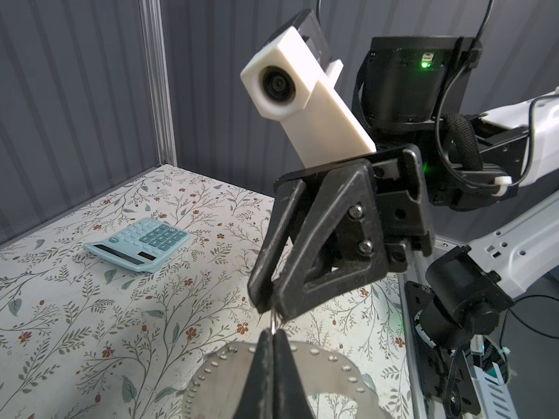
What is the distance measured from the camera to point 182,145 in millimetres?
768

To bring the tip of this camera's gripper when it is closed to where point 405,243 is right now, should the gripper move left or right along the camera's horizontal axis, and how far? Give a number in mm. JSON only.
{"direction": "right", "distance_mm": 81}

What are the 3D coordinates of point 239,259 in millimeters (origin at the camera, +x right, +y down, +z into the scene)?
(-82, 95, 475)

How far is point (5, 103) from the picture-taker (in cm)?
39.2

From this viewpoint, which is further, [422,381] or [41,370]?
[422,381]

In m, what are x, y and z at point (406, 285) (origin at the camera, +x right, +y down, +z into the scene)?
(0.252, 0.143, 0.480)

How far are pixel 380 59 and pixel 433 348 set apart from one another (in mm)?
396

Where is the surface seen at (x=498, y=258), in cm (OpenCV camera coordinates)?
(27.7, 5.9, 30.8)

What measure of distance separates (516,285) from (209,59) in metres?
0.726

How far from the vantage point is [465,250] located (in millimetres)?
346

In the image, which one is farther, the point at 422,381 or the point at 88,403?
the point at 422,381

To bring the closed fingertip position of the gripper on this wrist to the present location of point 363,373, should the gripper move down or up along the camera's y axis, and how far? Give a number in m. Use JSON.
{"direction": "down", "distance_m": 0.168}

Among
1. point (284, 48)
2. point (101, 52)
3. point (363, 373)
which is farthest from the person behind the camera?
point (101, 52)

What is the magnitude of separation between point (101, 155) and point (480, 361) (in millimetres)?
869

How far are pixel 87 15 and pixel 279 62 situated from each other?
2.016ft

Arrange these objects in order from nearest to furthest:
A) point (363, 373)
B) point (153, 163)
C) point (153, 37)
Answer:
point (363, 373) → point (153, 37) → point (153, 163)

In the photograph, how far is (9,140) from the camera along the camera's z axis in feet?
1.345

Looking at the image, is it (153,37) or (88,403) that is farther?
(153,37)

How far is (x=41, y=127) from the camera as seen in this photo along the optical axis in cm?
44.9

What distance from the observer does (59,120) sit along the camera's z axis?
475mm

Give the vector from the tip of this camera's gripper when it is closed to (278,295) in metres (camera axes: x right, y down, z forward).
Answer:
(0.004, -0.015, 0.012)

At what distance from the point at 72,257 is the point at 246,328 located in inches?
13.49

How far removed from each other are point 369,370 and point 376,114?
1.092 feet

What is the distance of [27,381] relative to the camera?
0.889ft

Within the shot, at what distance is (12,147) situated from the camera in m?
0.415

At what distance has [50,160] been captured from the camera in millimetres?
478

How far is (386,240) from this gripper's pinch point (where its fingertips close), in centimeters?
9.9
